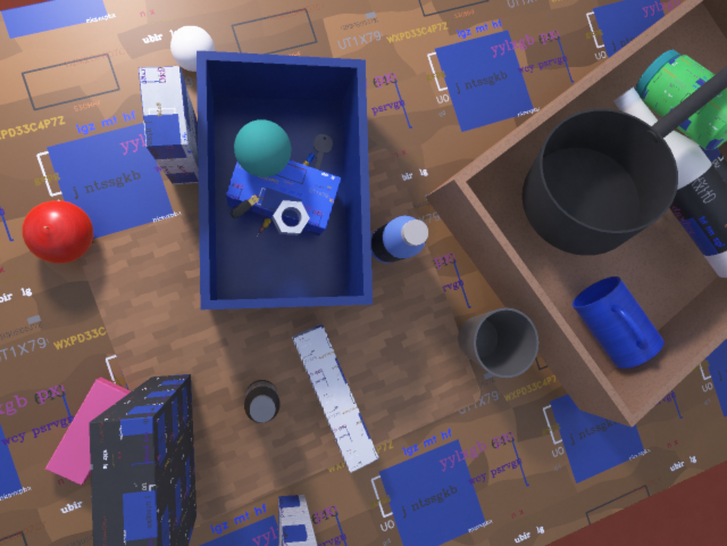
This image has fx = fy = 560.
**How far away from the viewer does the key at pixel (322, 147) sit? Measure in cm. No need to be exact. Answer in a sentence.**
The key at pixel (322, 147) sits 78 cm from the camera.

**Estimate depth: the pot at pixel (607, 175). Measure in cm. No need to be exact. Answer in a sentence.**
The camera sees the pot at pixel (607, 175) at a depth of 79 cm.

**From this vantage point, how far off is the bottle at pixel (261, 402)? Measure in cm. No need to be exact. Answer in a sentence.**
The bottle at pixel (261, 402) has a depth from the camera of 66 cm.

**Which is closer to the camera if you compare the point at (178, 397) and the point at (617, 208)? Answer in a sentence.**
For the point at (178, 397) versus the point at (617, 208), closer to the camera is the point at (178, 397).

